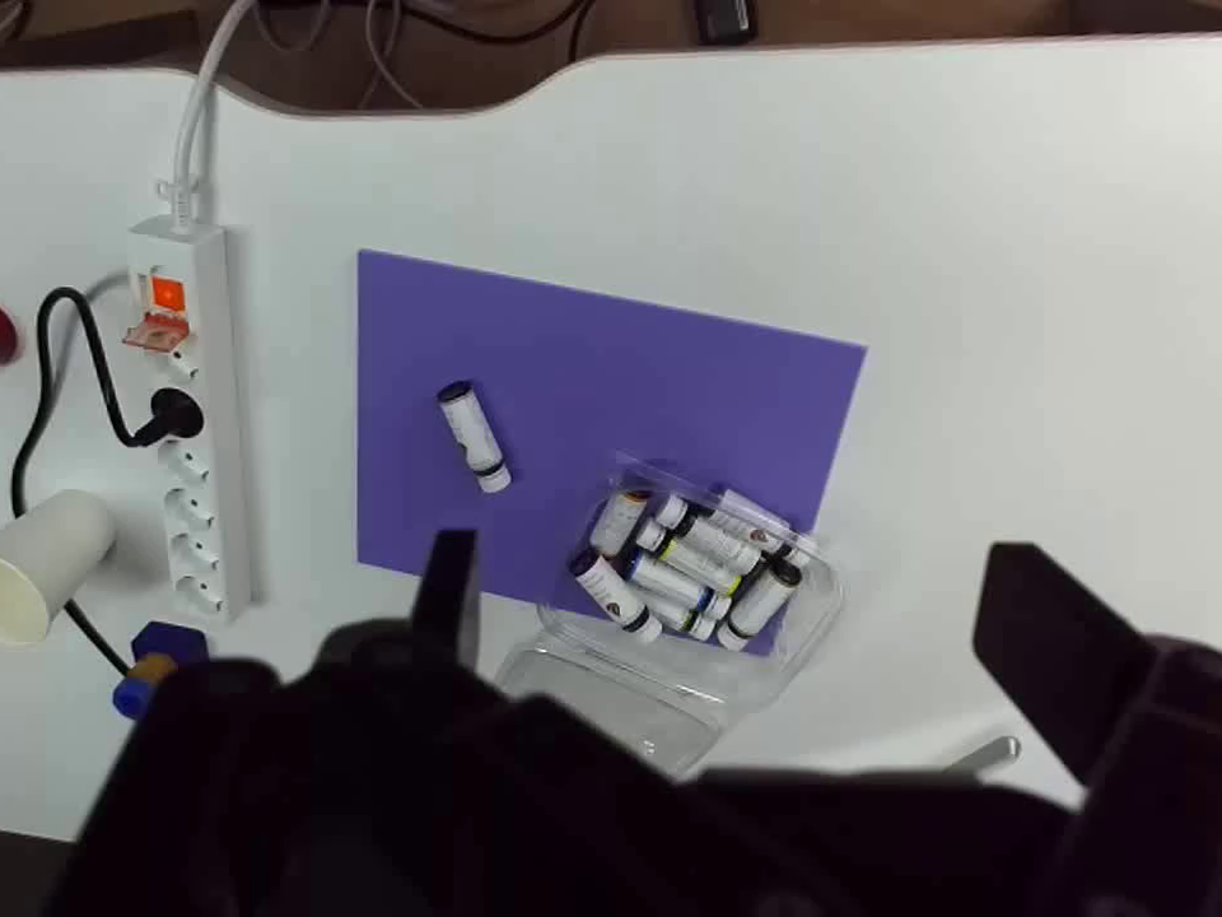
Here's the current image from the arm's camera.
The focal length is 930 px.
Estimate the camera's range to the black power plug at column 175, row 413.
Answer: around 0.652 m
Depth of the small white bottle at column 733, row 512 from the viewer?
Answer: around 0.622 m
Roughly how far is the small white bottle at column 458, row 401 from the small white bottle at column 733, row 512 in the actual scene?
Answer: around 0.198 m
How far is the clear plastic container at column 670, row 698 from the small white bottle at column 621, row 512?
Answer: around 0.202 m
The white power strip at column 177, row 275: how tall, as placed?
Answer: around 0.039 m
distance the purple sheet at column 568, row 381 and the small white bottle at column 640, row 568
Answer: around 0.144 m
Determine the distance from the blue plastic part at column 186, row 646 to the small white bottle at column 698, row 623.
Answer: around 0.466 m
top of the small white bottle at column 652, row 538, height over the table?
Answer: around 0.034 m
